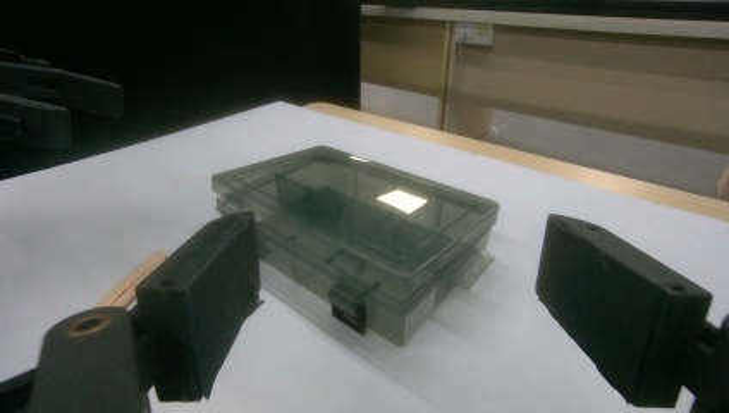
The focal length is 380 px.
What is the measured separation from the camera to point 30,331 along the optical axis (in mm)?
251

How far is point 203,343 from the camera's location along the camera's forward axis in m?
0.067

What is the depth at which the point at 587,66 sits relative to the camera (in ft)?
4.562

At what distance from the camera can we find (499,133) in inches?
86.91

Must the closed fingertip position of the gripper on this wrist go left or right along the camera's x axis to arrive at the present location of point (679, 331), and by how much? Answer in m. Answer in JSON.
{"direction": "right", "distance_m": 0.048}

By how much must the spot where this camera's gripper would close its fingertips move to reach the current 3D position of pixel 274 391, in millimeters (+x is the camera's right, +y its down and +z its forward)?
(-60, 99, 100)

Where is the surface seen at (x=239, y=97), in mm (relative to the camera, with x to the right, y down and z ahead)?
(-364, -321, 1097)

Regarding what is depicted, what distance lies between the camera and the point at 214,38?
38.27 inches

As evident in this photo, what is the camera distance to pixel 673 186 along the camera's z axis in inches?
64.79

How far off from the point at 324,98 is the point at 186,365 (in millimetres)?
1411

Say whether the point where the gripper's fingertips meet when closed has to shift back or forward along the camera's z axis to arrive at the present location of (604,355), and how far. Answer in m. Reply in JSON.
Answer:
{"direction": "back", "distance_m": 0.033}

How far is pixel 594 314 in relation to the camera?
0.082 meters

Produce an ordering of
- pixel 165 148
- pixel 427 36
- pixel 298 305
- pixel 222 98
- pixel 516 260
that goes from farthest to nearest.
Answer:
1. pixel 427 36
2. pixel 222 98
3. pixel 165 148
4. pixel 516 260
5. pixel 298 305

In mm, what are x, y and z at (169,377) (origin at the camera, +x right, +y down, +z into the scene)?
(-34, 30, 64)

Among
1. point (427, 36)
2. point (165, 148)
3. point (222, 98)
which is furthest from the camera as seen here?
point (427, 36)

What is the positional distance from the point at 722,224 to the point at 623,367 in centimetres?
39.1

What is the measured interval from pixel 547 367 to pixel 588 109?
1.515 meters

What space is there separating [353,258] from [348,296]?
0.082 ft

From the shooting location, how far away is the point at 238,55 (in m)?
1.047

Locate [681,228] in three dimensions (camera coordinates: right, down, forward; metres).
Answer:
(0.292, 0.020, 0.341)

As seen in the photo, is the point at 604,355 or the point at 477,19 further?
the point at 477,19

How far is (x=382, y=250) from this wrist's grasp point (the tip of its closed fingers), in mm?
191

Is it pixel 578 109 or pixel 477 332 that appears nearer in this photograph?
pixel 477 332

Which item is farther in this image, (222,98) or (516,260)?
(222,98)

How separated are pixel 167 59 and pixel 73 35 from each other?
7.48 inches

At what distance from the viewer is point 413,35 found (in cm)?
177.8

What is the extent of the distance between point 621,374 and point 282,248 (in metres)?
0.228
